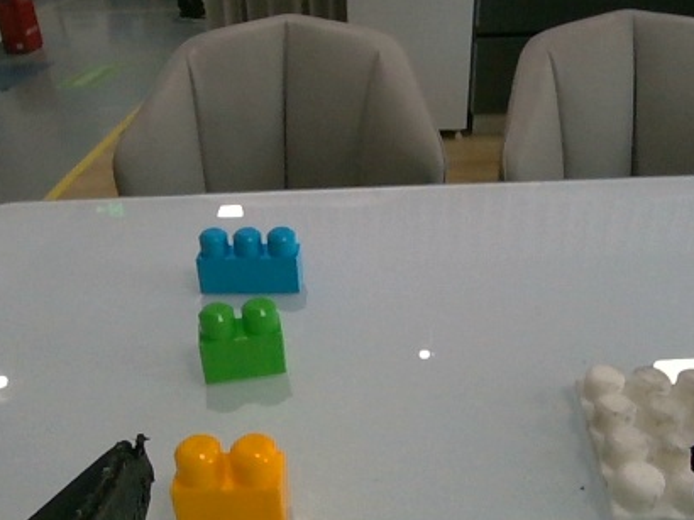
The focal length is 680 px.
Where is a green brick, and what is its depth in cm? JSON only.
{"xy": [244, 342], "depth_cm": 51.1}
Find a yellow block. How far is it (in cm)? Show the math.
Location: (231, 486)
Edge pixels: (171, 486), (286, 483)
Apparent span = √((286 - 171)² + (486 - 483)²) = 115 px
Physical span ≈ 6.5 cm
Distance = focal length × physical span / apparent span = 680 × 6.5 / 115 = 38.4 cm
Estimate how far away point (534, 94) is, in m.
0.945
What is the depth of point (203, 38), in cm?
96.8
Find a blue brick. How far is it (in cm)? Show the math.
Location: (251, 260)
Edge pixels: (197, 261), (300, 261)
Apparent span = 300 - 197 = 103 px
Physical span ≈ 9.6 cm
Distance = focal length × physical span / apparent span = 680 × 9.6 / 103 = 63.4 cm
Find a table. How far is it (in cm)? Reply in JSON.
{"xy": [478, 295], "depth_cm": 63.3}
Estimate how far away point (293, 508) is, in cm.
41.8
